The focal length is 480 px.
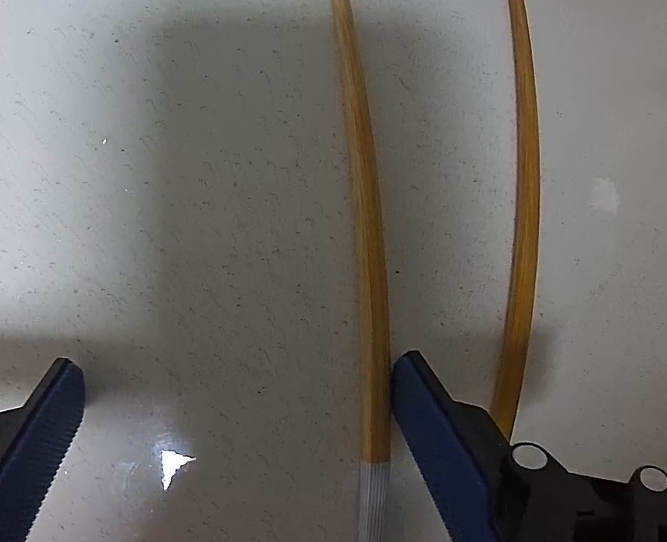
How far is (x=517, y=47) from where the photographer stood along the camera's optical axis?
14.1 cm

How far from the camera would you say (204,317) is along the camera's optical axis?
0.12 meters

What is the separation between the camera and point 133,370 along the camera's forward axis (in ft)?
0.38

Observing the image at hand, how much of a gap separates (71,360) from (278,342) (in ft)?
0.18

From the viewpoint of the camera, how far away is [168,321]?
4.60 inches

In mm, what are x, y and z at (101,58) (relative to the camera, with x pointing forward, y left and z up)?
(117, 65, 62)

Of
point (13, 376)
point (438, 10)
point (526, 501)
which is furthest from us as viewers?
point (438, 10)

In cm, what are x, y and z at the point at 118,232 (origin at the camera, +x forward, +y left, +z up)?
(11.6, 5.5, 1.0)

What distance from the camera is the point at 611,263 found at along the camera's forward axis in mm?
143

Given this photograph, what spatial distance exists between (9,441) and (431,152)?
12.5 cm

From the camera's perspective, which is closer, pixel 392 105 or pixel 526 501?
pixel 526 501

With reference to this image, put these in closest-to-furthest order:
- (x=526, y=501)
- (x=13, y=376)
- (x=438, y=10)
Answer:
(x=526, y=501)
(x=13, y=376)
(x=438, y=10)

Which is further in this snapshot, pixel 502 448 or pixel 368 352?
pixel 368 352

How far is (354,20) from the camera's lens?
13.1cm

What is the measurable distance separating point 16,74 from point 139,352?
9.2 centimetres

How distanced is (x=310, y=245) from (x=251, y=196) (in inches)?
0.78

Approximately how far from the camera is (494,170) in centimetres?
13.6

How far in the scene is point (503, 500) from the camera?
0.236 ft

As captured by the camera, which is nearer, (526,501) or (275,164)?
(526,501)

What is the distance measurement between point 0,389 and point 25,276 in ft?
0.11

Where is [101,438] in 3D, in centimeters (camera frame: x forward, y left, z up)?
(11.2, 6.0, -4.6)

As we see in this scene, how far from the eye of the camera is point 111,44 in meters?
0.12
